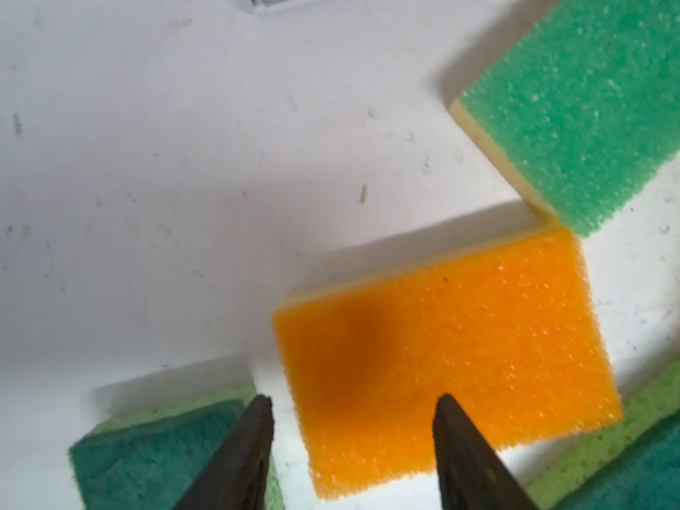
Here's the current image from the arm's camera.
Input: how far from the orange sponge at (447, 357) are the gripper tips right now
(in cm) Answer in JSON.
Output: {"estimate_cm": 4.7}
